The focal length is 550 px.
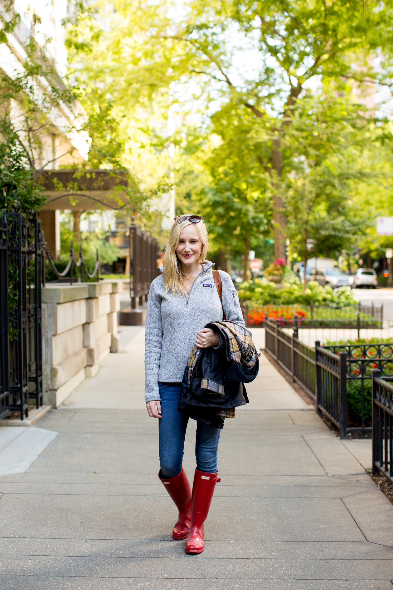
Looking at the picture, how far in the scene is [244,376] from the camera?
297 centimetres

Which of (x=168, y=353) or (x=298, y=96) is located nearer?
(x=168, y=353)

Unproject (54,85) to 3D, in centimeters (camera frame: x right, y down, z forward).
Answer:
(-231, -339, 896)

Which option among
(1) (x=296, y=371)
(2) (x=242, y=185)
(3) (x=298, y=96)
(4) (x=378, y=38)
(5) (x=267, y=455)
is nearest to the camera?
(5) (x=267, y=455)

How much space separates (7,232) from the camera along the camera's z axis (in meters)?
5.51

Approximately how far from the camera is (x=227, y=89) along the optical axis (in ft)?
67.6

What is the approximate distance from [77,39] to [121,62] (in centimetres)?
566

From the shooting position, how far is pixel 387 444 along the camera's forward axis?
445cm

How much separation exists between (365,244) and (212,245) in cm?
1945

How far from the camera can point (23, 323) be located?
5.76 metres

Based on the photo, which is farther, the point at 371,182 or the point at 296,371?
the point at 371,182

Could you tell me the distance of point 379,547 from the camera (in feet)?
10.7

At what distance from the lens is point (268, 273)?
71.2ft

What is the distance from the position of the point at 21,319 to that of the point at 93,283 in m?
3.68

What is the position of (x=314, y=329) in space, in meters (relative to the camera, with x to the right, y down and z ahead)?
(3.39, 0.99, 15.88)

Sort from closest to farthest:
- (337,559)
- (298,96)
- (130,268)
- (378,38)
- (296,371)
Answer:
(337,559) < (296,371) < (378,38) < (130,268) < (298,96)

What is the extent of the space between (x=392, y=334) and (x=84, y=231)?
2316 cm

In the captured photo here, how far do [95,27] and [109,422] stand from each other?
8.17 m

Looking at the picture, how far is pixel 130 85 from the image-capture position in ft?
66.4

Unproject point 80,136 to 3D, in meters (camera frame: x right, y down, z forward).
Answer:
(-2.12, -2.89, 10.07)

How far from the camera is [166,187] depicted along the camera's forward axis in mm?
11242

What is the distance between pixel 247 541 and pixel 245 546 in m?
0.07

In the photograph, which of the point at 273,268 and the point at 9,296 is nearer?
the point at 9,296
